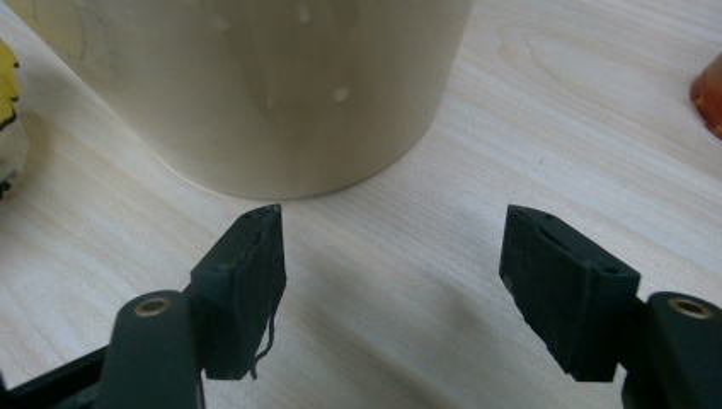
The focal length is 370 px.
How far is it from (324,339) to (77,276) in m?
0.086

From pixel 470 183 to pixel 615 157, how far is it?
59mm

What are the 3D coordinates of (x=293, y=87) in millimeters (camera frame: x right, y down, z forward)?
(-15, -26, 82)

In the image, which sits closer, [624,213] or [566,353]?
[566,353]

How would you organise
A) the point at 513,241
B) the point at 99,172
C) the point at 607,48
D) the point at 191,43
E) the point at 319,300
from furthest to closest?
the point at 607,48
the point at 99,172
the point at 319,300
the point at 513,241
the point at 191,43

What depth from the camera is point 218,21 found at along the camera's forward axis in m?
0.064

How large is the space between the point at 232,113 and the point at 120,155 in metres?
0.085

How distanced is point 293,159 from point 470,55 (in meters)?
0.104

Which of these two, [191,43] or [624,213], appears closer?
[191,43]

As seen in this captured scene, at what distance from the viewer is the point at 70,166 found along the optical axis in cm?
14.1

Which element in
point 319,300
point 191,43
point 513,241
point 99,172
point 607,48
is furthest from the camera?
point 607,48

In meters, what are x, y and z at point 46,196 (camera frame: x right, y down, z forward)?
(-0.116, -0.003, 0.136)

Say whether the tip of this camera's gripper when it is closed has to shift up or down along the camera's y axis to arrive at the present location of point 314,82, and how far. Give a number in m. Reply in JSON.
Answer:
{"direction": "up", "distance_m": 0.033}

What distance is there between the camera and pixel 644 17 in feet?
0.574

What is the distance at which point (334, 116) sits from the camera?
0.313ft

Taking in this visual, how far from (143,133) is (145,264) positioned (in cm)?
4.4

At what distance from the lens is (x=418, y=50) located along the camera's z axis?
0.093m

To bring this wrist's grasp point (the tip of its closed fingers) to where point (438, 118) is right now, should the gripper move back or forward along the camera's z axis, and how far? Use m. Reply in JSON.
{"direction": "forward", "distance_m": 0.038}

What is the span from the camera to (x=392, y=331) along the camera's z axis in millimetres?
115

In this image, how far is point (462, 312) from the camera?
0.385 feet

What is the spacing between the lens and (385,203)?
5.28 inches

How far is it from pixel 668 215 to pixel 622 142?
32 mm

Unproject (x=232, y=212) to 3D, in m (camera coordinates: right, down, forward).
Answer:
(-0.046, 0.003, 0.133)

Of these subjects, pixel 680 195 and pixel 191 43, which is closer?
pixel 191 43

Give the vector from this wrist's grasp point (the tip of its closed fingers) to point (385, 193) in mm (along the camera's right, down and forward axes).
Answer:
(0, -10, 24)

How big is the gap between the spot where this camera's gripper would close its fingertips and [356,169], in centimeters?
2.5

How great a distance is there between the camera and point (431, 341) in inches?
4.47
